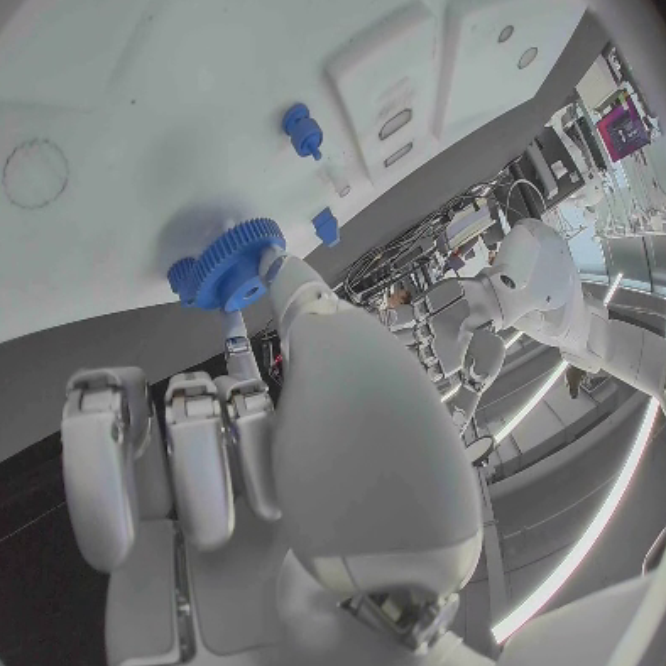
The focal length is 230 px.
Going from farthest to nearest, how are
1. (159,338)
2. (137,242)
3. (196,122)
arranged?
1. (159,338)
2. (137,242)
3. (196,122)

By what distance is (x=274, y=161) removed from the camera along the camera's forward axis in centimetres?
10.4

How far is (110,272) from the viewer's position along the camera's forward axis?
0.079 m

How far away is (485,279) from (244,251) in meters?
0.272

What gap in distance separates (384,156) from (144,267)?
0.166 m

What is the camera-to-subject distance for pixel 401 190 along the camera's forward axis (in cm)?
26.1

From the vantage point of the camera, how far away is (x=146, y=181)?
2.43 inches

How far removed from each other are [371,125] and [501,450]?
4.535m

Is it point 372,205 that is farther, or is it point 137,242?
point 372,205

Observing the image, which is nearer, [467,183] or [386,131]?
[386,131]

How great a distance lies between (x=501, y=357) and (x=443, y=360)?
6.9 centimetres

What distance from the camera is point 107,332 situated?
113mm

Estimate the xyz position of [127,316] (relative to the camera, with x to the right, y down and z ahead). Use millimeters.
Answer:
(-146, -12, 121)

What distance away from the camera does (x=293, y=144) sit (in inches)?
3.44

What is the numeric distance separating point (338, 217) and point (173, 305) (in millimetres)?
169

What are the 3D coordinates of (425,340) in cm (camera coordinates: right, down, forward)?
(11.3, 0.7, 26.9)

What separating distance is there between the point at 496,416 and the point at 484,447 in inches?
161.29

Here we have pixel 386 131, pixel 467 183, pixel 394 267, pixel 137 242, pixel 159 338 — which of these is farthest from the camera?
pixel 394 267

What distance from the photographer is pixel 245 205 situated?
0.392ft

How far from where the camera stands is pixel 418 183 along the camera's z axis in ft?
0.892

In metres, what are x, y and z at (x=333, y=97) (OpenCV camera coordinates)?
(0.003, -0.088, 0.086)

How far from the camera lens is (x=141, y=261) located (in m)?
0.092

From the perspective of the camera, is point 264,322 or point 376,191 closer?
point 376,191
